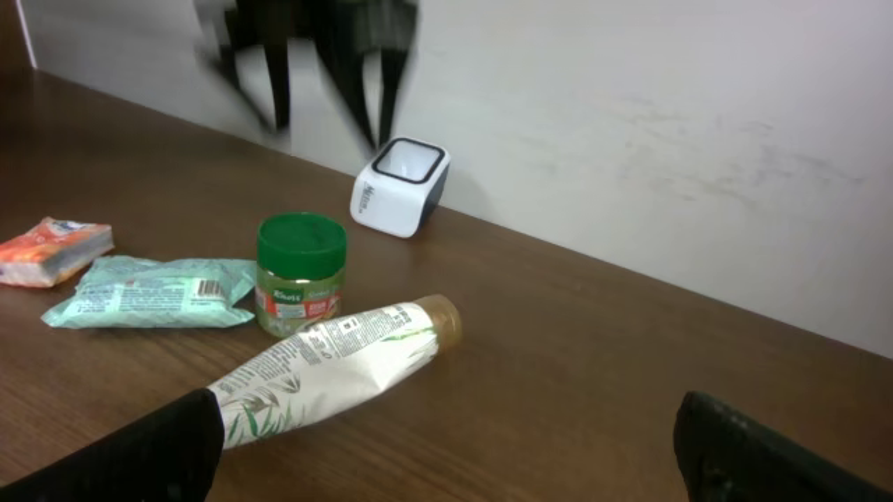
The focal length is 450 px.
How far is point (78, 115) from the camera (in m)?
0.70
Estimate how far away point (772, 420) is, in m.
0.40
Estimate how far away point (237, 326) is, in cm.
36.0
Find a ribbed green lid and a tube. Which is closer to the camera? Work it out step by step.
Ribbed green lid: at (302, 239), depth ≈ 33.3 cm
Tube: at (345, 357), depth ≈ 30.2 cm
Compare the depths: 30.2 < 33.3
Answer: tube
